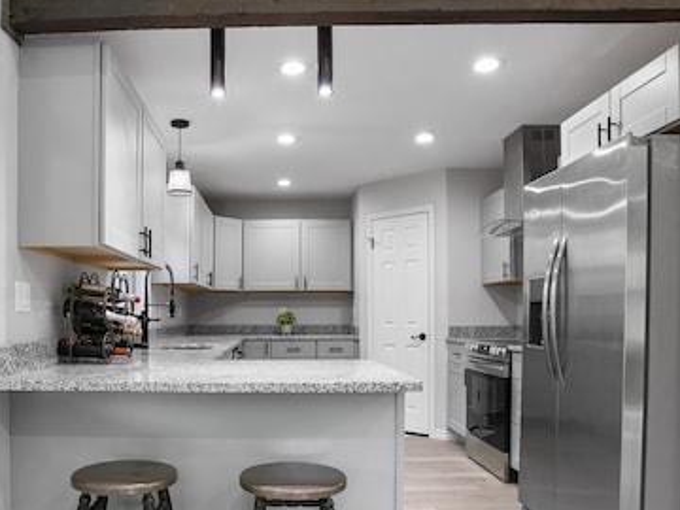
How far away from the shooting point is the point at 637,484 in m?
2.45

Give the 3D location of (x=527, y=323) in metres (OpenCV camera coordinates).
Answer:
(0.96, 0.37, 3.24)

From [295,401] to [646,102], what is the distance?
6.38ft

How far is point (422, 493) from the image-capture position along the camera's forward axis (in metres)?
3.66

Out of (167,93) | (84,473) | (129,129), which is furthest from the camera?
(167,93)

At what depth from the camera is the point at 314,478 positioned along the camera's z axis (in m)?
1.81

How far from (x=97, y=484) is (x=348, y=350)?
4645mm

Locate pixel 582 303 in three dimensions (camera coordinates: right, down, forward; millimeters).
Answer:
(1027, 217, 2728)

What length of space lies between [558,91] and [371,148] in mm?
1465

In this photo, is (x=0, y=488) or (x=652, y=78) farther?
(x=652, y=78)

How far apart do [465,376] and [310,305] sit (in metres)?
2.42

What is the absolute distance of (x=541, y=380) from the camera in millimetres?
3069

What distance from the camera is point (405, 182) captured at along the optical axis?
5794mm

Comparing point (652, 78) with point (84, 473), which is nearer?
point (84, 473)

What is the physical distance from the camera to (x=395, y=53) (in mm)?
3083

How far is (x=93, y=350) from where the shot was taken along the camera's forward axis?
2.40 m

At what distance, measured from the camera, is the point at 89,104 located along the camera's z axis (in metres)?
2.21

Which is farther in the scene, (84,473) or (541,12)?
(541,12)

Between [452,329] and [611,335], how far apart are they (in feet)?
9.37

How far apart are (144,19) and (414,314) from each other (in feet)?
13.0

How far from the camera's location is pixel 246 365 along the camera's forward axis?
2.40 m

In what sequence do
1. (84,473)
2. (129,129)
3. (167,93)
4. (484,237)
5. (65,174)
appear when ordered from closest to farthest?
1. (84,473)
2. (65,174)
3. (129,129)
4. (167,93)
5. (484,237)

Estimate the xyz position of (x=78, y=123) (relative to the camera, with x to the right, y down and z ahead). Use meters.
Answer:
(-1.00, -0.50, 2.20)
